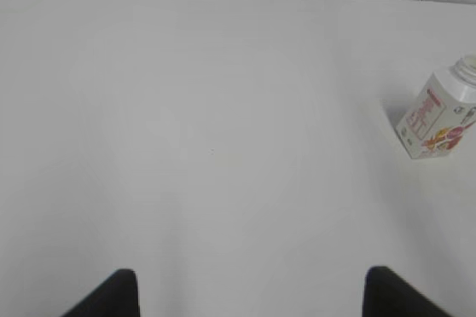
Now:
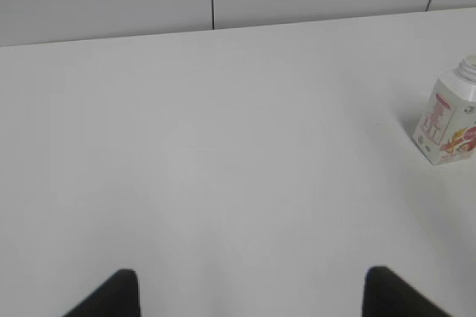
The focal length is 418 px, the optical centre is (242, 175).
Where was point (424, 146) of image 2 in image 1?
[406, 139]
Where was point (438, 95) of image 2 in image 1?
[429, 90]
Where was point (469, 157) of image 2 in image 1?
[447, 155]
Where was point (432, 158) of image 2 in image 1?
[412, 152]
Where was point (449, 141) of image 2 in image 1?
[432, 138]
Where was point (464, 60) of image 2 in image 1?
[462, 60]
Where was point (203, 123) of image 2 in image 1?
[188, 85]
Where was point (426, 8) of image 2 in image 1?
out of view
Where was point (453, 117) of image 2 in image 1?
[441, 115]
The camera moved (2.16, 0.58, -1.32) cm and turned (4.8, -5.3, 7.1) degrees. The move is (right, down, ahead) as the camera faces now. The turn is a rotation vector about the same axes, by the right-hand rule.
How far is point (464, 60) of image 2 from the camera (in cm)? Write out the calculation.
In image 1: (462, 60)
Lens distortion: small
Without the rotation = (462, 60) rotated by (-4.8, 5.3, -7.1) degrees = (494, 63)
Parallax in x = 494 - 464 = 30 px
Pixels from centre = 494 - 242 = 252 px
Depth = (focal length × move right - pixels from centre × move ahead) / parallax = (418 × 2.16 - 252 × (-1.32)) / 30 = (902.88 - (-332.64)) / 30 = 1235.52 / 30 = 41.2 cm
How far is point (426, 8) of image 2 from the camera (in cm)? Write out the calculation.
In image 1: out of view, so can't triangulate
Depth ≈ 73.0 cm
